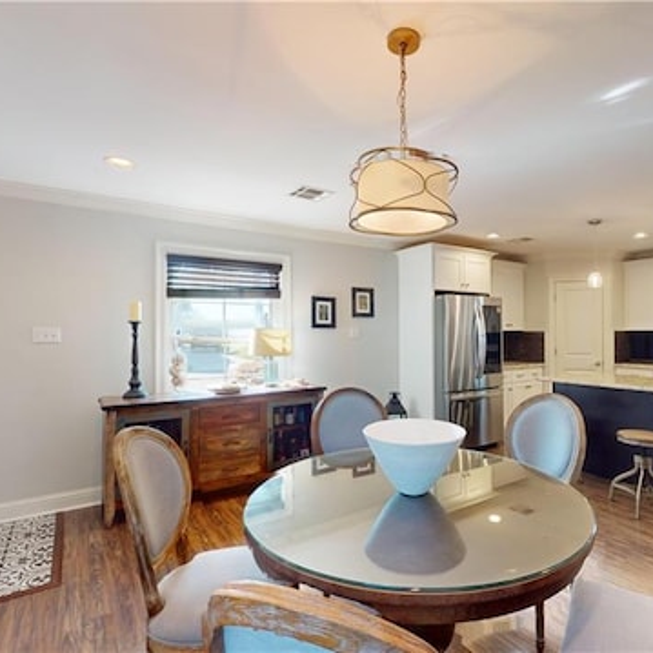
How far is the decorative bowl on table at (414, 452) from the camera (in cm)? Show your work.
Opposite edges: (363, 433), (466, 433)
True size ≈ 35.1 cm
Size in pixels = 466 - 363 = 103 px
Focal length ≈ 460 px
Distance from the camera = focal length * true size / size in pixels = 460 * 35.1 / 103 = 156.8 cm
